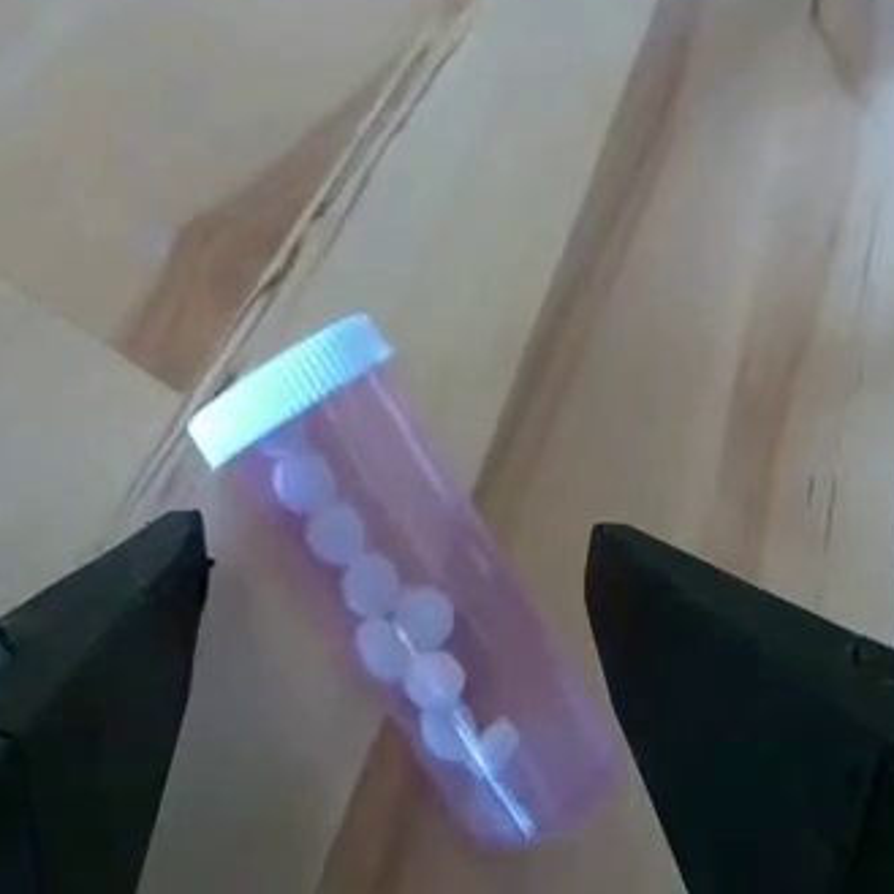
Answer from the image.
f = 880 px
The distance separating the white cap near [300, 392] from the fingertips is 2.7 cm.
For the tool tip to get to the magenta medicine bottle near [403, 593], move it 0.1 cm to the left, 0.4 cm down and 0.0 cm back.
